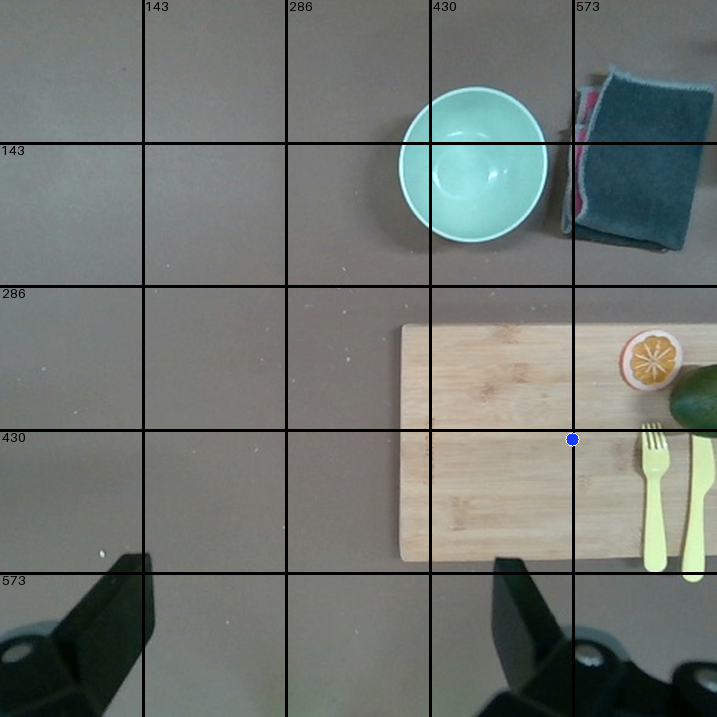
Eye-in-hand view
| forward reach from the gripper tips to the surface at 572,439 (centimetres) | 38.0 |
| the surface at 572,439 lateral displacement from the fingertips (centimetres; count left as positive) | -21.1 |
